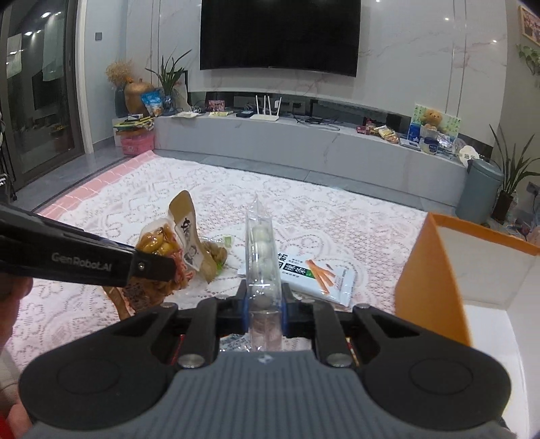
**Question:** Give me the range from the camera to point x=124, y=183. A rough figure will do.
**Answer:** 0.54 m

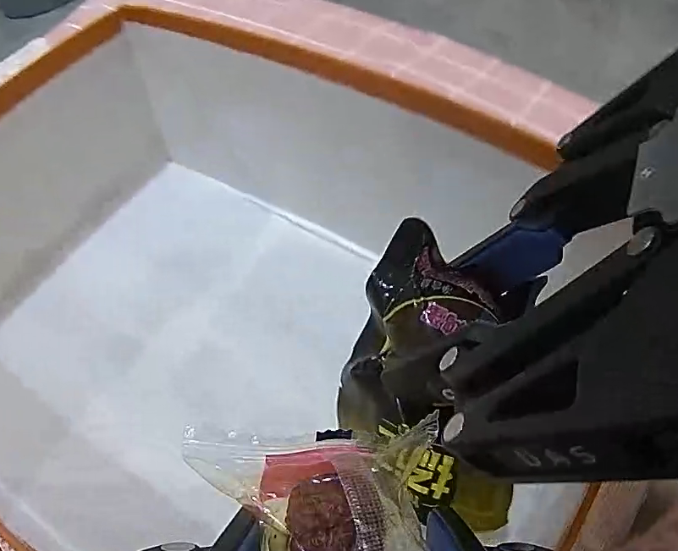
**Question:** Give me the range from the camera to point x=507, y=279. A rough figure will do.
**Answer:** 0.19 m

